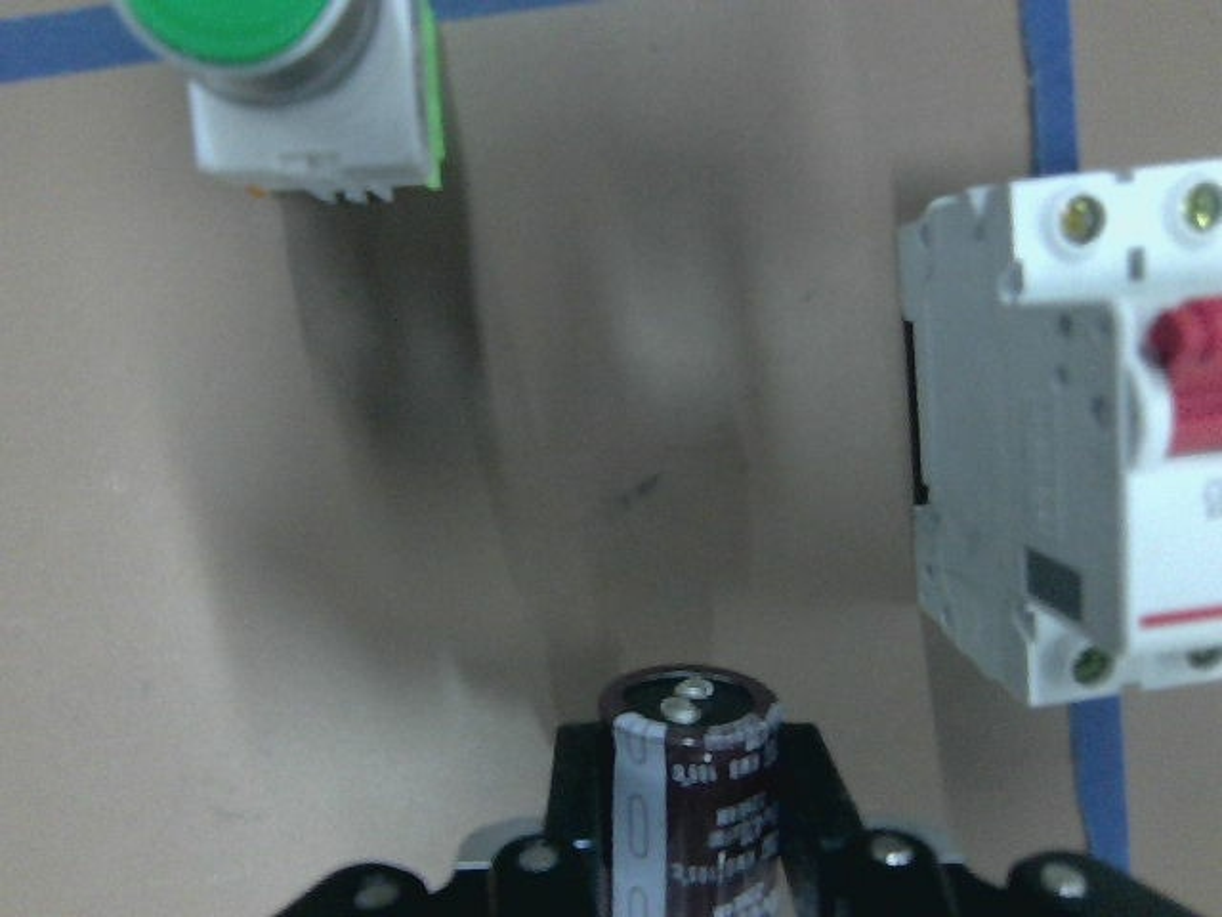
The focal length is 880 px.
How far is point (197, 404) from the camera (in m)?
0.159
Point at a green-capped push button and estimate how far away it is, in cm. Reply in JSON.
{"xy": [231, 33], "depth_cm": 9.4}
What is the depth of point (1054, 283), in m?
0.124
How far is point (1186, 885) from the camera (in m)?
0.193
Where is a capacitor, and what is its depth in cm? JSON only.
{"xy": [694, 744], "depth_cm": 13.5}
